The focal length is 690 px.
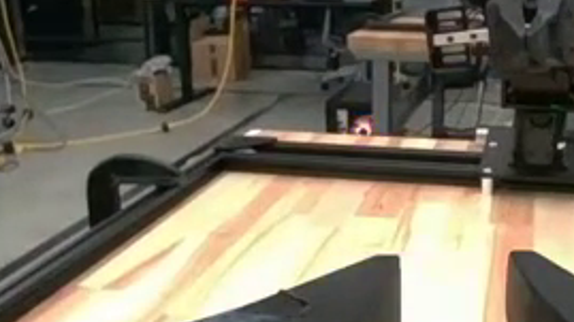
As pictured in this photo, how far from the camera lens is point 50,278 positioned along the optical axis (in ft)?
1.875

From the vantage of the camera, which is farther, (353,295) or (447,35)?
(447,35)

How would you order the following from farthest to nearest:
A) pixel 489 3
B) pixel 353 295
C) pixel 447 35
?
pixel 447 35
pixel 489 3
pixel 353 295

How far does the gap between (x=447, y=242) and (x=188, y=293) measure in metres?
0.235

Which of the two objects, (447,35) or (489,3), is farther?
(447,35)

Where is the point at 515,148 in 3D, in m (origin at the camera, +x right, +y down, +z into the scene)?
(0.254, -0.014, 0.740)

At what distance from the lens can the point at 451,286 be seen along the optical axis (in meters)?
0.536

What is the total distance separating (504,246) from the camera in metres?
0.607

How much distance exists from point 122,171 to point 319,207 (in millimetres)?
211

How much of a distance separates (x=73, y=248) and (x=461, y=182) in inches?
16.12

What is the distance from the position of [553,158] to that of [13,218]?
2.931 meters

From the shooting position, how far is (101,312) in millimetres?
536

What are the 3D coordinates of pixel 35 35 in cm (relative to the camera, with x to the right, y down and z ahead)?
(-188.5, -96.1, 559.1)

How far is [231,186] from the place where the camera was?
806 millimetres

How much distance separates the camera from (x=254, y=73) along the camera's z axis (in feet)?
16.590

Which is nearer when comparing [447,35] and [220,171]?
[447,35]

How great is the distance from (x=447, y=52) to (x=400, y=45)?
1.594 m

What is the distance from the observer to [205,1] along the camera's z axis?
4624mm

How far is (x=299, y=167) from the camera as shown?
0.831 m

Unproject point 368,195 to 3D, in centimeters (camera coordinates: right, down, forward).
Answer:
(9.1, 3.7, 75.3)

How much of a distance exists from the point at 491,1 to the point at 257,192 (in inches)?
13.70

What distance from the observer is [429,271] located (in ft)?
1.850

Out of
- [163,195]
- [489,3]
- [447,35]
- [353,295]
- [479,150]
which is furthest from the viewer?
[479,150]
